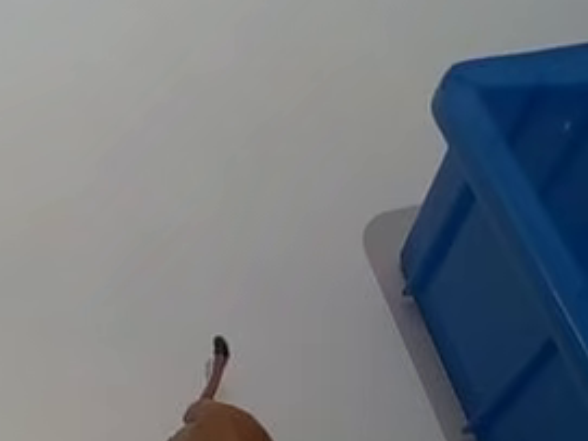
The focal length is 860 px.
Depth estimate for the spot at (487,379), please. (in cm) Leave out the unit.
22.9
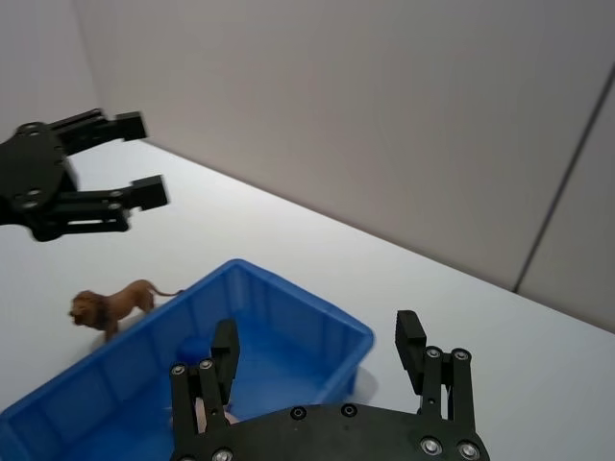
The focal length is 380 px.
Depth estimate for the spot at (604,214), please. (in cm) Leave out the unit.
39.3
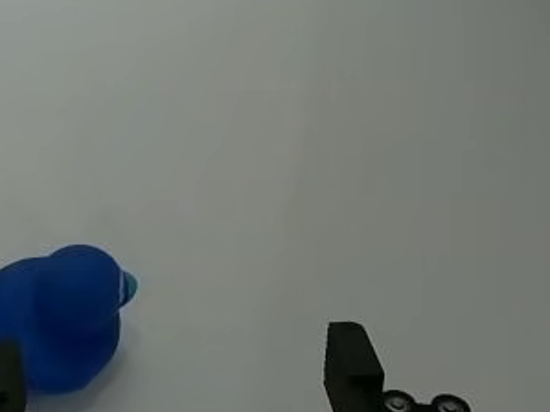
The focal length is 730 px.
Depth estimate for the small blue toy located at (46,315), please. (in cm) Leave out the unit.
19.7
